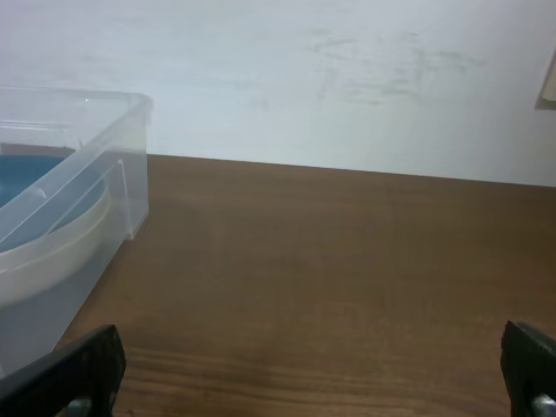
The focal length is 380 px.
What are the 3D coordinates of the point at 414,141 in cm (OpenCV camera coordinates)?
(21.4, -10.4, 57.5)

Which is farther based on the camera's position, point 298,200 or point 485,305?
point 298,200

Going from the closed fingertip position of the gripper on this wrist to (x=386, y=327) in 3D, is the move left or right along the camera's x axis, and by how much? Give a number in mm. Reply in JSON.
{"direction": "right", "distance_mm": 89}

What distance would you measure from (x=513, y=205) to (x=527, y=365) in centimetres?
54.8

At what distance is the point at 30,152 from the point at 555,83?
68.9 centimetres

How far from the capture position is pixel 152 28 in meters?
0.54

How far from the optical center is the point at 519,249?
43.4 centimetres

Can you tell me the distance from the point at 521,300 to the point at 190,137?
0.51m

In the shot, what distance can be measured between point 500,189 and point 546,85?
0.17 metres

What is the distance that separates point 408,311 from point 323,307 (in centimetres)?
7.9

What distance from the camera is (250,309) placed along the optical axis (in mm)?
339

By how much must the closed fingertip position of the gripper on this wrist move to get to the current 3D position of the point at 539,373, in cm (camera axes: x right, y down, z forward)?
(4.6, -0.2, -2.4)

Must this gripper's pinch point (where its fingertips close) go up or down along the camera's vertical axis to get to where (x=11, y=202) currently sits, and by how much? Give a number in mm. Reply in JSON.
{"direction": "up", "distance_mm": 38}

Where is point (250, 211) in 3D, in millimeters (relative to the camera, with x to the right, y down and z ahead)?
(-34, 4, 488)

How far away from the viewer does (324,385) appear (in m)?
0.28

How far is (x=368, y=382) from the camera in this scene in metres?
0.28

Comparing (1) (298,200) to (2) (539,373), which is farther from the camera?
(1) (298,200)

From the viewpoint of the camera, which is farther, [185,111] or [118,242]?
[185,111]

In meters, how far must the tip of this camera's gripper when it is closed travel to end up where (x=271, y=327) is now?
0.24

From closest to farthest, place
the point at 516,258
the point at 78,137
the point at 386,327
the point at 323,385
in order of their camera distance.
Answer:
1. the point at 323,385
2. the point at 386,327
3. the point at 516,258
4. the point at 78,137

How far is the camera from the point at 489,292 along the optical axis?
0.37 metres

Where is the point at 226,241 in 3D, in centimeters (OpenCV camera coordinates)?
(-5.7, 3.7, 42.9)

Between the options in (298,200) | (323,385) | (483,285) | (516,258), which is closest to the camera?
(323,385)

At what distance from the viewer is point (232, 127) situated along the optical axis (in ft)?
1.97

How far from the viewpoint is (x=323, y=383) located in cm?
27.6

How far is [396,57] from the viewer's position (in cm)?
51.4

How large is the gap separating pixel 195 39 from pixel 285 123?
17.4 centimetres
